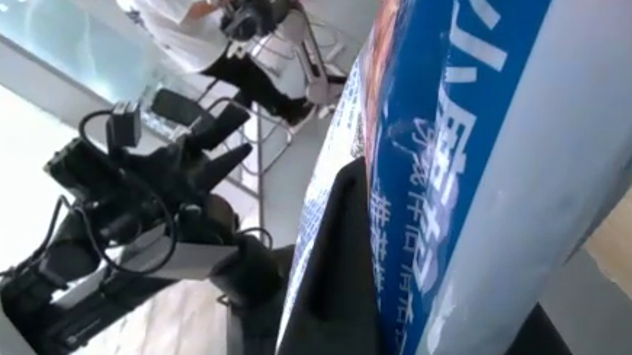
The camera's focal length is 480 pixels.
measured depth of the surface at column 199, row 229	22.0 inches.
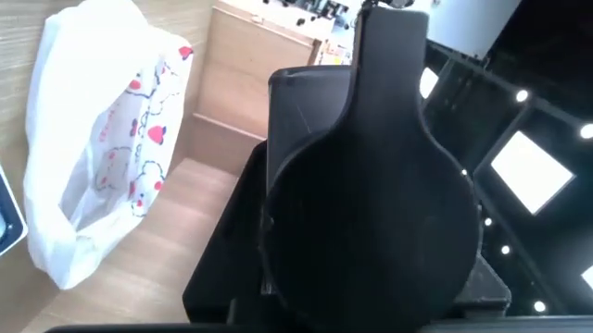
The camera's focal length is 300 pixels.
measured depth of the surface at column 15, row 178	13.0 inches.
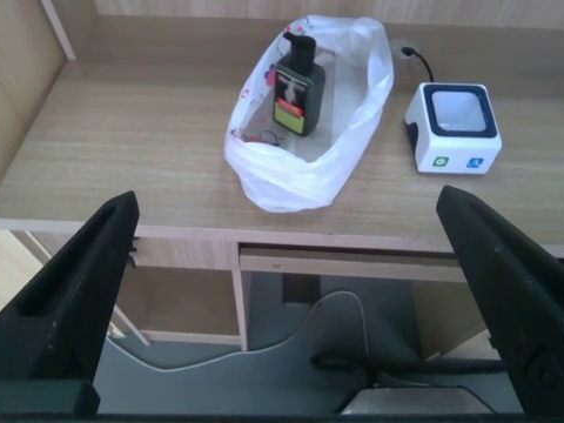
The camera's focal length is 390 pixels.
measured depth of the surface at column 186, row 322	38.9 inches.
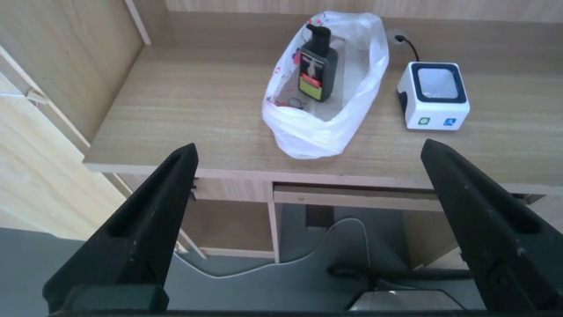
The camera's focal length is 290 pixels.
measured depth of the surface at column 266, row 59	25.3 inches.
